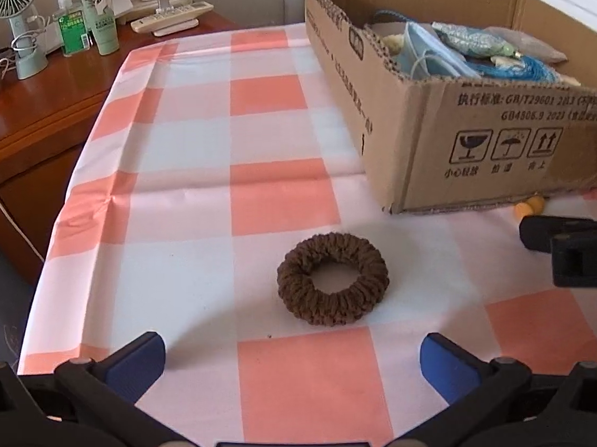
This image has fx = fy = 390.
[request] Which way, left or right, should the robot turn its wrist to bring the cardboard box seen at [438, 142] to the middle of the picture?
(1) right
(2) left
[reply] (1)
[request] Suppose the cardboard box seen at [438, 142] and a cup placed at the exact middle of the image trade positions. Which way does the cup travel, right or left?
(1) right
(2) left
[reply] (1)
